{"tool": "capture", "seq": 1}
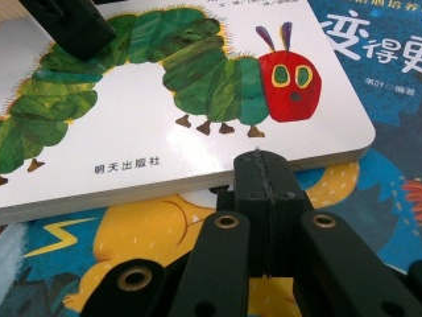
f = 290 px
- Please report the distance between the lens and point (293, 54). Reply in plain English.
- Depth: 12.5 centimeters.
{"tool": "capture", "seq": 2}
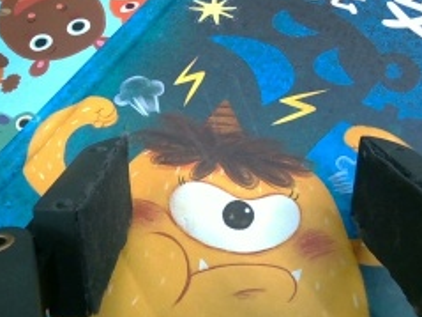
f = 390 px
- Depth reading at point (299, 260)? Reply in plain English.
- Estimated at 10.0 centimeters.
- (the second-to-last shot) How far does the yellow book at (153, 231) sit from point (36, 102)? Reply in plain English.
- ~7.4 centimeters
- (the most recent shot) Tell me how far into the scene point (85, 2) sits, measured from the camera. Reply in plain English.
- Looks like 15.9 centimeters.
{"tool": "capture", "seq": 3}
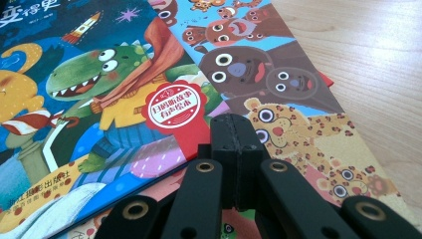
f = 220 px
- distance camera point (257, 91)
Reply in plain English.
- Point (257, 91) sits about 13.1 centimeters away.
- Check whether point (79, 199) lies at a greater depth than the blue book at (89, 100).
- No
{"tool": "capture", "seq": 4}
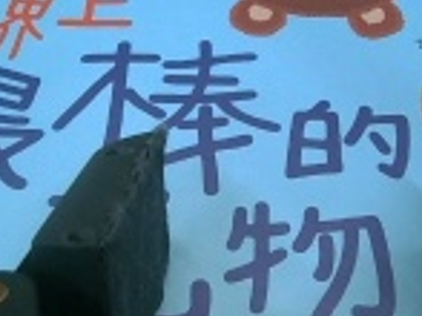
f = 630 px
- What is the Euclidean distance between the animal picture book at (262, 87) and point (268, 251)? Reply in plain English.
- Just about 3.7 centimeters.
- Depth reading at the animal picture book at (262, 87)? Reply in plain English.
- 12.9 centimeters or so.
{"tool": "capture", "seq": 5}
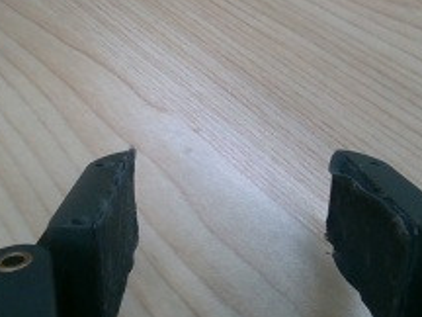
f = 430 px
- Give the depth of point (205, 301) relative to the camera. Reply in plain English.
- Close to 11.6 centimeters.
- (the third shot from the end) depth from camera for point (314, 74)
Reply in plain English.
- Roughly 13.1 centimeters from the viewpoint.
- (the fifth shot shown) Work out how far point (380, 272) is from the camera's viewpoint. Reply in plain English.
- 7.7 centimeters, roughly.
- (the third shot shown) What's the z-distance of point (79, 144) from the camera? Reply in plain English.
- I'd estimate 10.5 centimeters.
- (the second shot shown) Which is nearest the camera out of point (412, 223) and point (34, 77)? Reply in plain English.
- Looks like point (412, 223).
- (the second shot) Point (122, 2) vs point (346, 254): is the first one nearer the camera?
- No
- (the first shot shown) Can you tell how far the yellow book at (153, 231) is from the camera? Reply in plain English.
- Around 11.1 centimeters.
